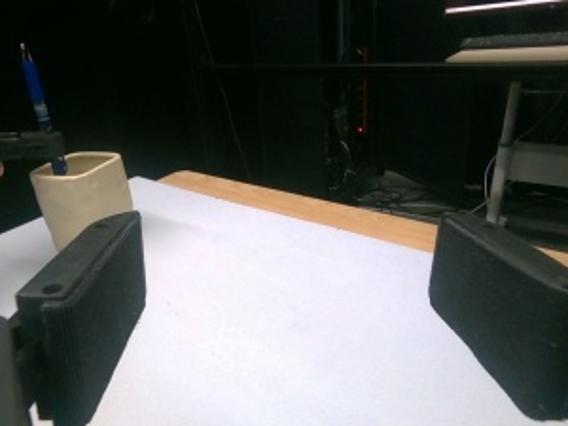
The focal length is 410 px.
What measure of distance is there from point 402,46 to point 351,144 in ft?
1.699

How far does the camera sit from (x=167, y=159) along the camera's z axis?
156.3 centimetres

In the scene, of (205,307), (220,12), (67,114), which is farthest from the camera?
(220,12)

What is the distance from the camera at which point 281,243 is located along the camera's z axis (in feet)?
1.590

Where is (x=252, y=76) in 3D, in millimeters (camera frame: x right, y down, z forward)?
(-115, -489, 1468)

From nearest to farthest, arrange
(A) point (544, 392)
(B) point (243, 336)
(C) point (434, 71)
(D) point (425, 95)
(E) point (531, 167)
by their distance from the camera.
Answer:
(A) point (544, 392) → (B) point (243, 336) → (C) point (434, 71) → (E) point (531, 167) → (D) point (425, 95)

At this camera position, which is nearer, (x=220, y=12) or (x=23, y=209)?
(x=23, y=209)

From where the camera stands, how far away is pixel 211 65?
143.2cm

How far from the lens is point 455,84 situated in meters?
1.702

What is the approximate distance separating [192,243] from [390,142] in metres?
1.850

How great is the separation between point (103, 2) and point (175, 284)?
118.3cm

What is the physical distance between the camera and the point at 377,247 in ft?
1.532

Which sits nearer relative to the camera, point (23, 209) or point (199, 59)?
point (23, 209)

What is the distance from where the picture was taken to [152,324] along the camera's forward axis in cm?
36.4

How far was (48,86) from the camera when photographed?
1.141 metres

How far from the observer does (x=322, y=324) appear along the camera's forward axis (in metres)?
0.358

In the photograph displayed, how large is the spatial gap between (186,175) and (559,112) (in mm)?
1651

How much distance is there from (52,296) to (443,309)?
0.273 ft

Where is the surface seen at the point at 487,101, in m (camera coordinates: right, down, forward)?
(0.803, -0.445, 1.710)

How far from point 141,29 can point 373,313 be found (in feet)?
4.417

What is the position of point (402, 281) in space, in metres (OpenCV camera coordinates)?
(0.112, 0.065, 0.408)

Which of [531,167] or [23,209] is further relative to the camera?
[531,167]

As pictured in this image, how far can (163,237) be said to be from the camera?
513 millimetres
